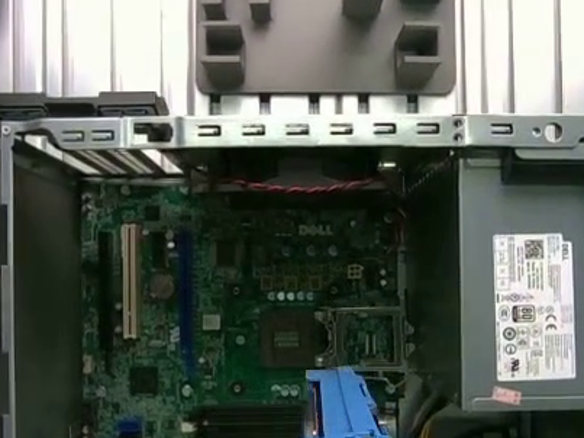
**Question:** In this picture, how far from the camera is the grey power supply at (531, 309) in millimeters?
**Answer:** 296 millimeters

**Question:** I want to know how far point (564, 267) is from the camera. Measure in millimeters.
**Answer:** 298 millimeters

**Question:** What's the depth to point (154, 341) in millimeters?
**Answer:** 433 millimeters

**Question:** Depth to point (39, 174), please. Measure in millimeters.
**Answer:** 384 millimeters

**Question:** Which one is more in the foreground, point (154, 216) or point (523, 215)?
**Answer:** point (523, 215)

**Question:** Tell me how far into the scene point (516, 132) sits, measured from the camera. Measure in millimeters.
**Answer:** 291 millimeters

**Question:** How far off is point (74, 215) from whoever took this picture in millimeters?
**Answer:** 439 millimeters

**Question:** Report the point-to-point distance between point (154, 216) and point (516, 132). Measure in millimeters.
**Answer:** 270 millimeters

